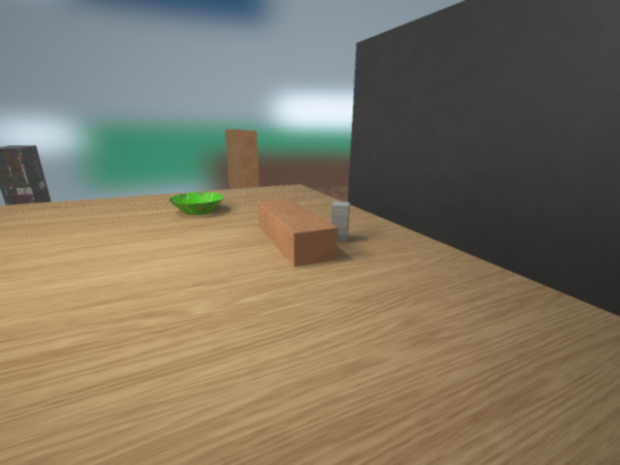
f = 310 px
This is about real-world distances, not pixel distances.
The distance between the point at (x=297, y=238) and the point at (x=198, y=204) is 37.2 cm.
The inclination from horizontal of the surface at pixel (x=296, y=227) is 1°.
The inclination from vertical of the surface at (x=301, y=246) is 0°.
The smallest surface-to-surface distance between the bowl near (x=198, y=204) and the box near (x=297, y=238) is 14.9 cm.
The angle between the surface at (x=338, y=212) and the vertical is 0°.
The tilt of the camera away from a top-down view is 71°.
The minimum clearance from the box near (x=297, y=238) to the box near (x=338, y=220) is 3.3 cm.
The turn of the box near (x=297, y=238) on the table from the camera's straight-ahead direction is 24°.
